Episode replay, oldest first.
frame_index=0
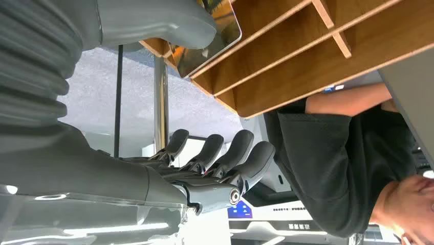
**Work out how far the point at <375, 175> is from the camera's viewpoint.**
0.558m

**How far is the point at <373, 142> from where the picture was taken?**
0.593m

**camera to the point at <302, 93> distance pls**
0.173m

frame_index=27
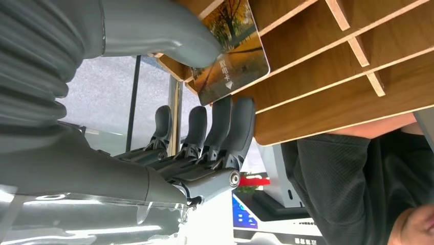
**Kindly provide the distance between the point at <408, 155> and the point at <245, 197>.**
0.716m

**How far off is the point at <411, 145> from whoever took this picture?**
0.566m

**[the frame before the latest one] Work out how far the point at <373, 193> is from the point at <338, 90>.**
0.276m

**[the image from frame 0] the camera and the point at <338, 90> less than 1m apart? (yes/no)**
Yes

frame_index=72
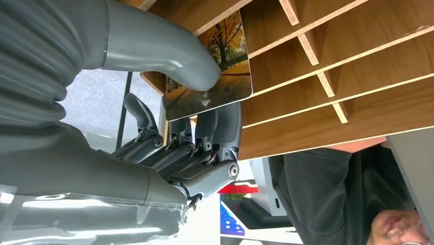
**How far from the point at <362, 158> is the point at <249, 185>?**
0.708m

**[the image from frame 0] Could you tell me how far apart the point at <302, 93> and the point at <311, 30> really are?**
0.047m

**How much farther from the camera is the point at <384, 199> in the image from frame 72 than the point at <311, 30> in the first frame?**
0.425m

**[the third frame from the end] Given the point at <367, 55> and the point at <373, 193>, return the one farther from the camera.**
The point at <373, 193>

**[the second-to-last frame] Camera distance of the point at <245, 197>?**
1.118m

